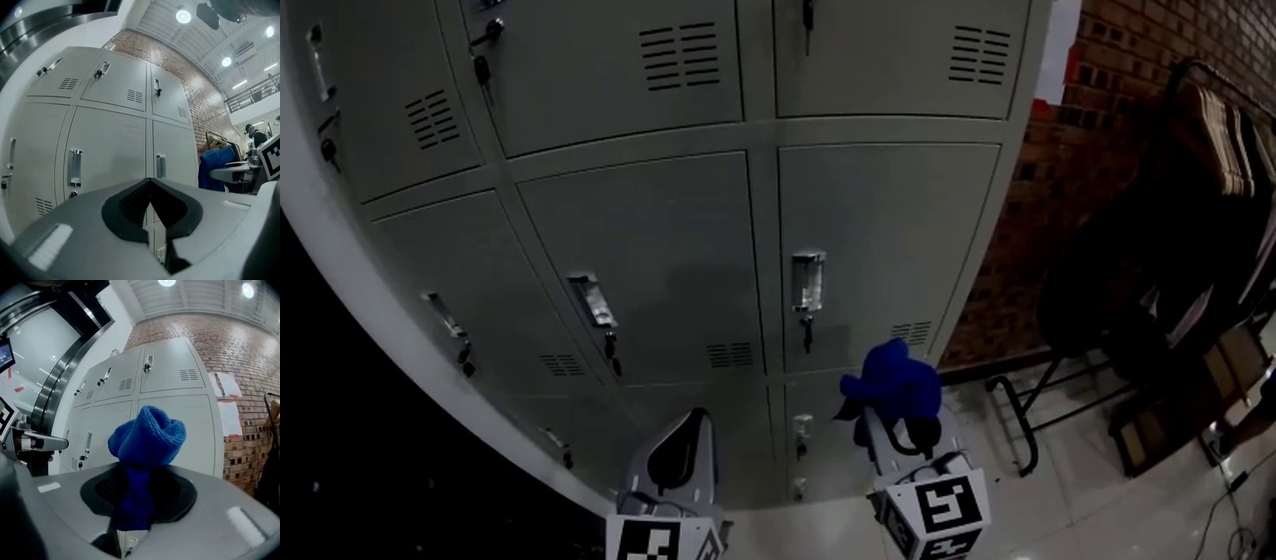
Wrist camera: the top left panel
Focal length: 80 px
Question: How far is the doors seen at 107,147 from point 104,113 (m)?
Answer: ~0.122 metres.

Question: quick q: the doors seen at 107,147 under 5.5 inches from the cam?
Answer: No.

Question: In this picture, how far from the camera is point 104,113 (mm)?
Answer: ~278 millimetres.

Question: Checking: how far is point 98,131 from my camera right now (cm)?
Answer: ~25.8 centimetres.

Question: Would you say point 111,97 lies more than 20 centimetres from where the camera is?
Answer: Yes.

